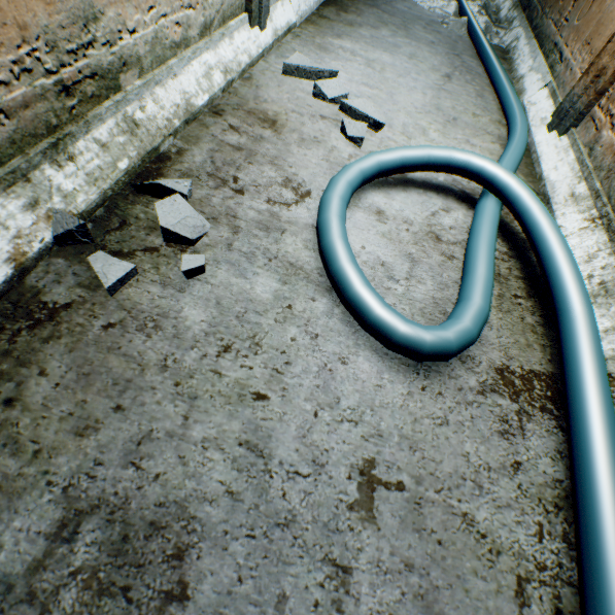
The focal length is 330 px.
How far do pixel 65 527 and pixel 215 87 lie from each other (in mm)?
1545

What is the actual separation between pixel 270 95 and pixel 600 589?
1.91 meters

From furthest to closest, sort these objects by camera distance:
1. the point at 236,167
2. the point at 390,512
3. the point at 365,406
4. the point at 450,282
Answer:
1. the point at 236,167
2. the point at 450,282
3. the point at 365,406
4. the point at 390,512

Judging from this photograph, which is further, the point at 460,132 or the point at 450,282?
the point at 460,132

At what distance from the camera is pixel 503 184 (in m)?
1.19

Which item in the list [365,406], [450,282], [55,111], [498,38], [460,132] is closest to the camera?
[365,406]

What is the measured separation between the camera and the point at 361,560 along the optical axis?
0.62m

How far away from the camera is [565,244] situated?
104 cm

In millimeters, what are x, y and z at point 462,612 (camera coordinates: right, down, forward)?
(284, 559, 603)

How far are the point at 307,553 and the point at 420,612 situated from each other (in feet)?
0.74

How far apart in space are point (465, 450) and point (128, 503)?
2.35 feet

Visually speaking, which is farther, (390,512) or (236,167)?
(236,167)

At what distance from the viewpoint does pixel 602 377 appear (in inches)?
31.4

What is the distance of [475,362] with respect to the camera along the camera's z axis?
92 cm

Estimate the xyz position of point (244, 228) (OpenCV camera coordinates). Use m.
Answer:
(-0.20, -0.25, 1.04)

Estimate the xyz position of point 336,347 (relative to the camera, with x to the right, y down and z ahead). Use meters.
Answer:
(0.08, 0.10, 0.86)

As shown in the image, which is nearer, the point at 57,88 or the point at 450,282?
the point at 57,88

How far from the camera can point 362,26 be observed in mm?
2360

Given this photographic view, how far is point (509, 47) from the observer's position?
2.69 m

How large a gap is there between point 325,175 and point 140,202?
0.66 meters

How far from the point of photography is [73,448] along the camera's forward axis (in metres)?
0.64

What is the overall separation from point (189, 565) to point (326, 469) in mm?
290

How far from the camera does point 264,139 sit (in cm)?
133
